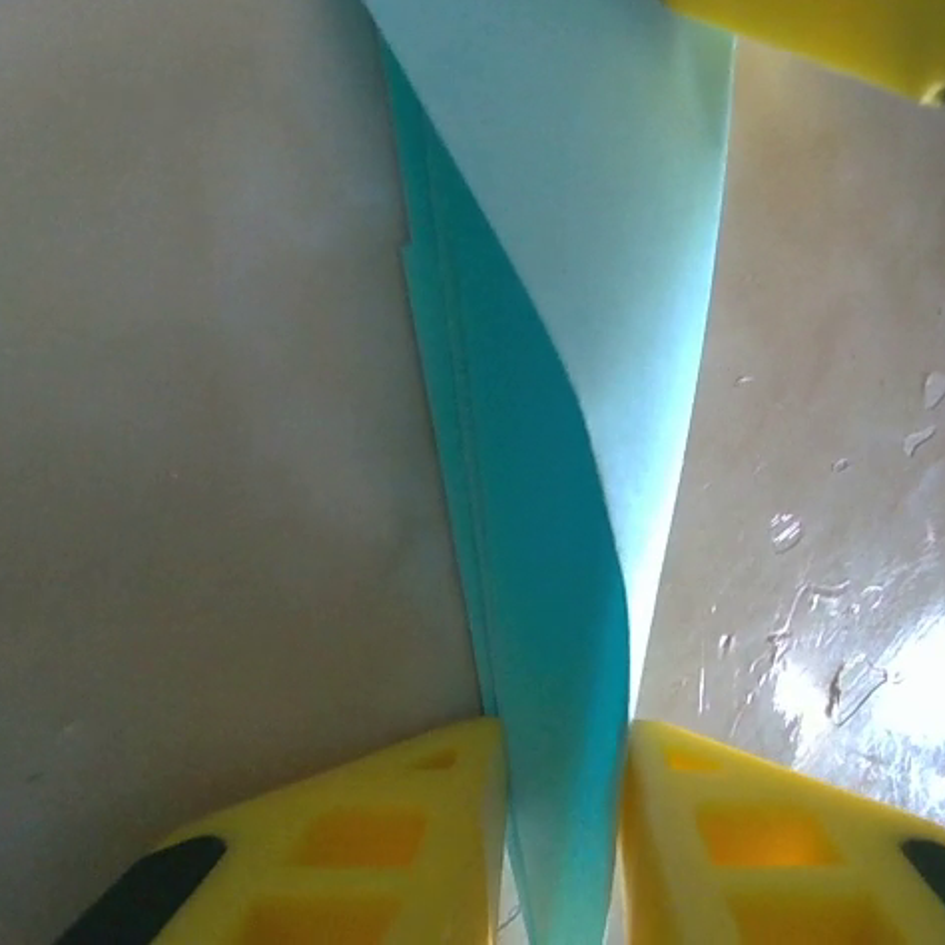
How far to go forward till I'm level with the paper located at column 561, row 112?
Around 0.018 m forward.

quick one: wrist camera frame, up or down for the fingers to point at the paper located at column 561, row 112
In the picture, up.

